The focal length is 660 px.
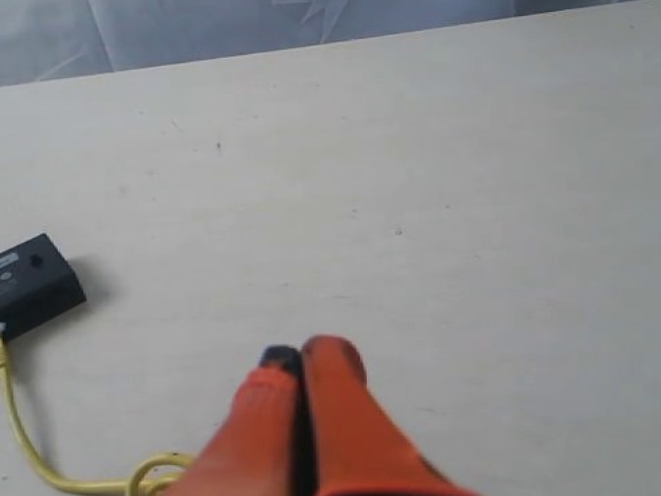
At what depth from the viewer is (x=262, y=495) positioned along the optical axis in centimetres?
7.2

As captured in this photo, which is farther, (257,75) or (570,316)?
(257,75)

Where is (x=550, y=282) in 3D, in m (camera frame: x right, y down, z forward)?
(0.117, 0.018, 0.363)

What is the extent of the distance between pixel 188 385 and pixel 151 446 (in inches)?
1.41

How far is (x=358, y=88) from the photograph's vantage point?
56.4 cm

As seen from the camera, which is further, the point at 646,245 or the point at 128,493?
the point at 646,245

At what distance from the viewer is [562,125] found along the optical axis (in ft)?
1.586

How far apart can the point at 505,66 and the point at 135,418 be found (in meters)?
0.419

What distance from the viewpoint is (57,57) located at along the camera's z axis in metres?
0.759

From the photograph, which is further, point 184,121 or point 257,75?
point 257,75

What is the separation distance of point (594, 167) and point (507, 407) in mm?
205

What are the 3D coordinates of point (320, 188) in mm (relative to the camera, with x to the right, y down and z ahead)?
(-7, -41, 453)

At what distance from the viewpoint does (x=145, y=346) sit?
0.354 m

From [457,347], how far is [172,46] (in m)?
0.569

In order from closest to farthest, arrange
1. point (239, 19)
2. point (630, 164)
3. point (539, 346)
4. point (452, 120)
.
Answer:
point (539, 346) < point (630, 164) < point (452, 120) < point (239, 19)

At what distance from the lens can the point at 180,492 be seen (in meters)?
0.074

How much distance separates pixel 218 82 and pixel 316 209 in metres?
0.231

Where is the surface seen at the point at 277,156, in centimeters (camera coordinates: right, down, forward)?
(-4.0, -6.8, 49.1)

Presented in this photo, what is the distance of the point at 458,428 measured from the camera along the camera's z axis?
11.82 inches

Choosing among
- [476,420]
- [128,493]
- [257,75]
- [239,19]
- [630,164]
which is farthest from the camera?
[239,19]

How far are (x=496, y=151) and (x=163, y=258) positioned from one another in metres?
0.239

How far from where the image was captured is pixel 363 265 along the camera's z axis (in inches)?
15.29

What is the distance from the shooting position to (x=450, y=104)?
0.525 meters
